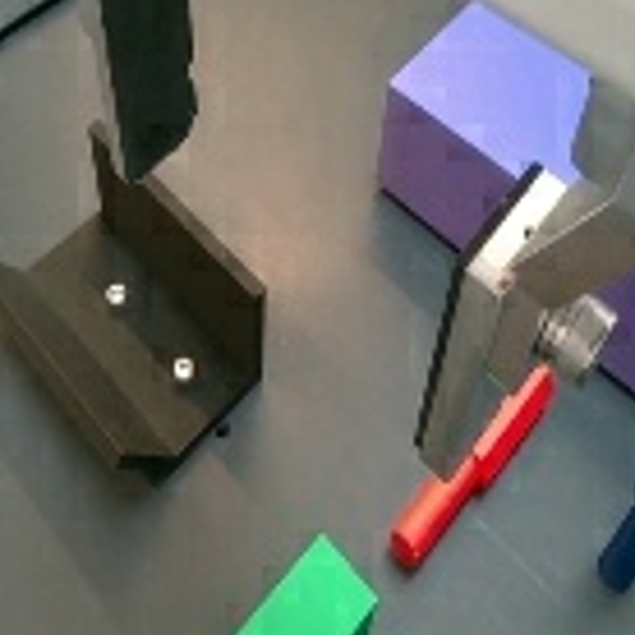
Estimate how far from the lens the board at x=494, y=135 is. In cm, please. No need to be exact. -> 37
Quick sanity check: pixel x=131, y=434 more than 65 centimetres out from the camera? -> nope
What's the camera depth reading for pixel x=554, y=540, in cm? No need to be exact. -> 32
What's the depth to pixel x=508, y=586, in cm? No need to be exact. -> 31
Tell me the distance from the viewpoint to pixel x=476, y=471. In cm, please. No need to be exact. -> 32
How far off is pixel x=48, y=39 from pixel x=204, y=213, in cm? No need to be exact. -> 16
Report the point-to-point distance between the board at x=494, y=135 and pixel x=131, y=434. In cm, please. No need to be exact. -> 21
